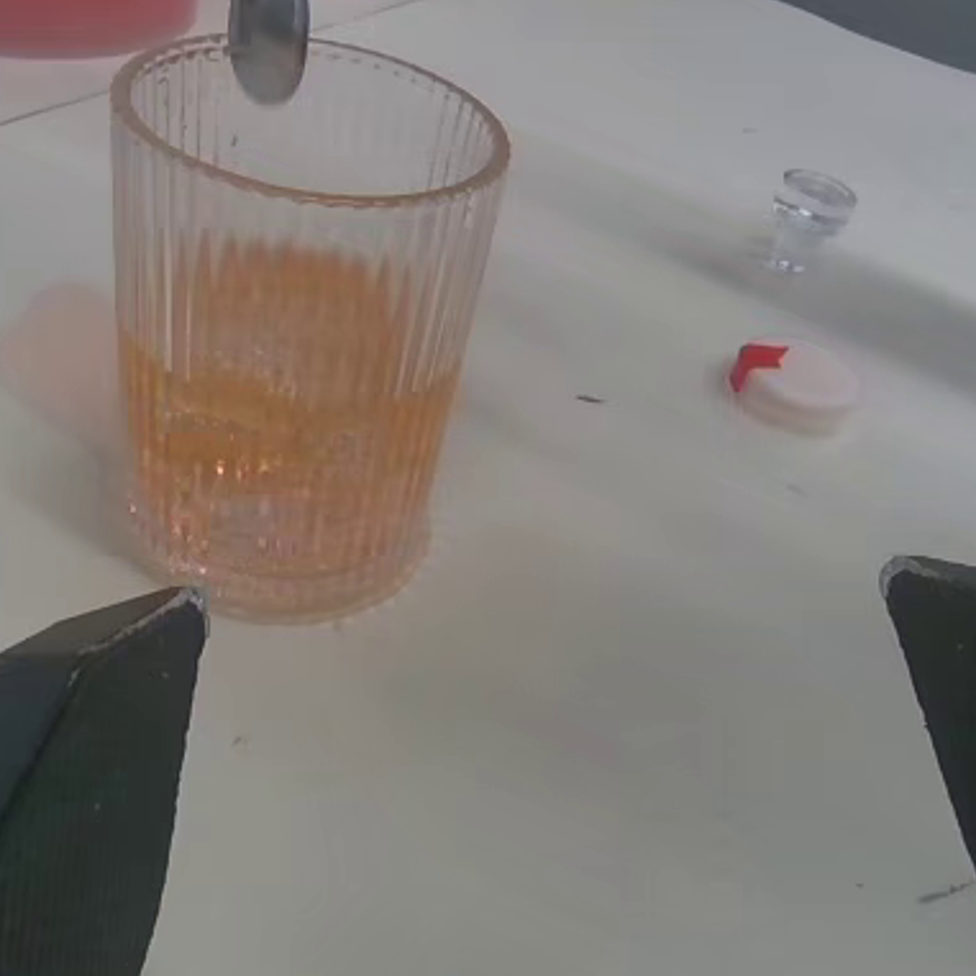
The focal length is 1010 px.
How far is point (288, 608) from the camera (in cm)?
21.1
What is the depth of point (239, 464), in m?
0.19
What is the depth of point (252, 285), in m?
0.17
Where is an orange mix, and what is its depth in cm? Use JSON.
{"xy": [288, 388], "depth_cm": 17.7}
